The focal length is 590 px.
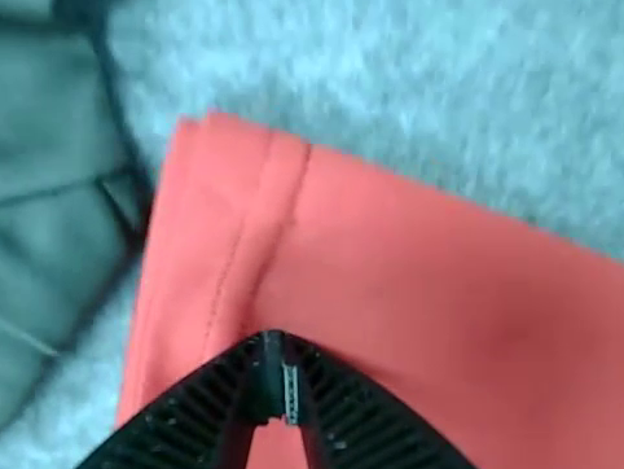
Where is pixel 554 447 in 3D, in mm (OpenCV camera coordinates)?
(54, 48, 131)

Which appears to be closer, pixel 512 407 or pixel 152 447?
pixel 152 447

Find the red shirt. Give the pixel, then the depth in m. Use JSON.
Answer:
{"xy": [449, 321], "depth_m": 0.126}

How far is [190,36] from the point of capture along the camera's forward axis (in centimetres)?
12.1

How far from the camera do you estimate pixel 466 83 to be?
0.125m

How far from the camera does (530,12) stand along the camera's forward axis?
0.398ft

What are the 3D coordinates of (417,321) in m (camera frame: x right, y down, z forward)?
(0.023, 0.019, 0.126)

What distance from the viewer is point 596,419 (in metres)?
0.130

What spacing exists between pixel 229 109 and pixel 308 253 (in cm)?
3.5

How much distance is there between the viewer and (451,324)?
0.414 feet

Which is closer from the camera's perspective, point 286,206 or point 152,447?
point 152,447

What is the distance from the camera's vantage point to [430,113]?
12.6cm

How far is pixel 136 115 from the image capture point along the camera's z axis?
12.5 cm

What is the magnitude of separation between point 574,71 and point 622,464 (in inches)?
3.43

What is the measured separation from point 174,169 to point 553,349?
0.293 feet

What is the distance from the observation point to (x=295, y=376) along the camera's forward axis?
11.5 centimetres

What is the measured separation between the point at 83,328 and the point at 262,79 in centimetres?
7.0
